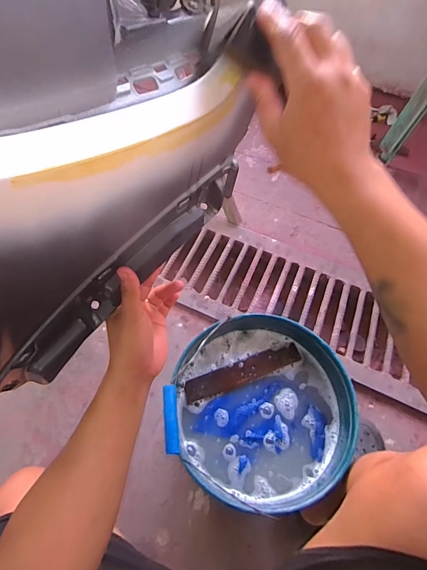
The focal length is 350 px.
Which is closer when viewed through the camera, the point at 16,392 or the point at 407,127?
the point at 16,392

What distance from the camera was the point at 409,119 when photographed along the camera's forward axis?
46.53 inches

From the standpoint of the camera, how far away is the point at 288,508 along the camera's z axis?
536 millimetres

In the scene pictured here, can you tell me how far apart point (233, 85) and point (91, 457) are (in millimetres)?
416

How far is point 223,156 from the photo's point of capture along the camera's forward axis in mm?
435

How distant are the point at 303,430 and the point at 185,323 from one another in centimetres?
44.6

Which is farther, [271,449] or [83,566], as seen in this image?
[271,449]

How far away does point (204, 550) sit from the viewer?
0.790 meters

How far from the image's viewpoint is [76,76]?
0.247 metres

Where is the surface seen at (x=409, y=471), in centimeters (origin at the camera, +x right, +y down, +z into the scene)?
(22.1, 20.9, 42.3)

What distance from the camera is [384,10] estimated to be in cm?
136.2

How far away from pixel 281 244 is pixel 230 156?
689mm

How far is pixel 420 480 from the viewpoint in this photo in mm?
403

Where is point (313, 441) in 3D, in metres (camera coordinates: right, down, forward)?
(0.172, 0.267, 0.635)

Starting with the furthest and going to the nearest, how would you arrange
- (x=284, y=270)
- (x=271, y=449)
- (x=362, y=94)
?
(x=284, y=270)
(x=271, y=449)
(x=362, y=94)

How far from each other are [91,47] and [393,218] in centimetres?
26.8

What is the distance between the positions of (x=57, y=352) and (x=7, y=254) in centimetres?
19.6

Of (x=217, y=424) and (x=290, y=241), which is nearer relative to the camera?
(x=217, y=424)

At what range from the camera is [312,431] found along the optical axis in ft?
2.102

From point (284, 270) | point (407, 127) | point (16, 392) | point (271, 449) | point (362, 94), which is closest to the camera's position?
point (362, 94)

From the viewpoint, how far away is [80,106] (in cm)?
26.3

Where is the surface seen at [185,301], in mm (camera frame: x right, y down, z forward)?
(-80, 43, 998)

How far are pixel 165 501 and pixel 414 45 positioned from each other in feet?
6.084
